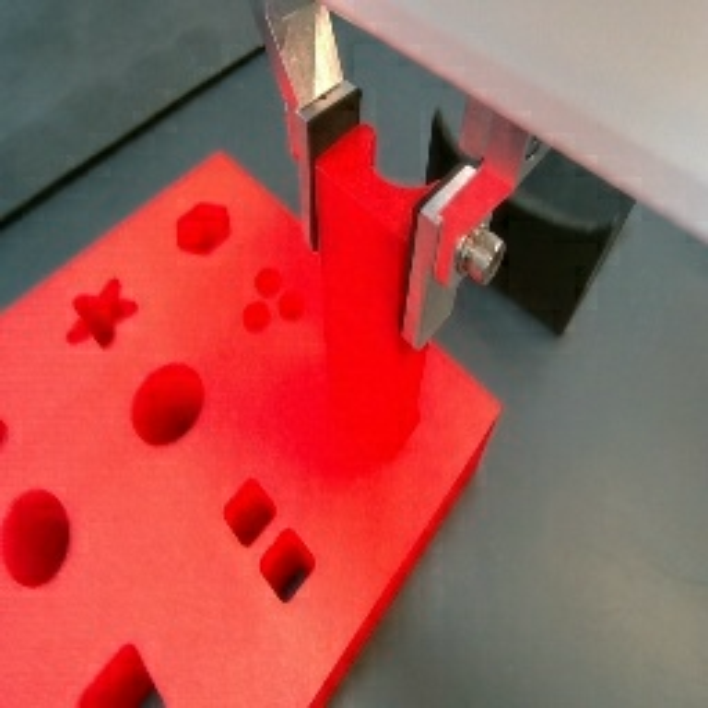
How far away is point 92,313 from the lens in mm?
248

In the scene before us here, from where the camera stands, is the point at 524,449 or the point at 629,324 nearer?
the point at 524,449

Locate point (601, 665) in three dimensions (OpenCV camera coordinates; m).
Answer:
(0.120, 0.108, 0.201)

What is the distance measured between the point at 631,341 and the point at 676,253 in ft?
0.266

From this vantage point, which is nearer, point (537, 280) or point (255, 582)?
point (255, 582)

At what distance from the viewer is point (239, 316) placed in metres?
0.235

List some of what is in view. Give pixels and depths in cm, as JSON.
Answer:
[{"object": "red board", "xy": [167, 526], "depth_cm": 18.6}]

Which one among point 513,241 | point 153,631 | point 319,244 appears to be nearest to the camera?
point 319,244

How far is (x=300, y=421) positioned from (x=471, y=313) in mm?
147

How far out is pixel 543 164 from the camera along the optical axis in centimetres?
33.8

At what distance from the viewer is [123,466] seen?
7.80 inches

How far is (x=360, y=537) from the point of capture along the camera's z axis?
0.597ft

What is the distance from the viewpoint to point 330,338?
0.539 feet

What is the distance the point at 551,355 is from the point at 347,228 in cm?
20.5

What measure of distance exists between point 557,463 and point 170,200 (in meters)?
0.265

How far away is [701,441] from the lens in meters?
0.250

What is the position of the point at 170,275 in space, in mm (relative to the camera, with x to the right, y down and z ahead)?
(-101, -36, 249)

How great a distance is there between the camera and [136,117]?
395 millimetres
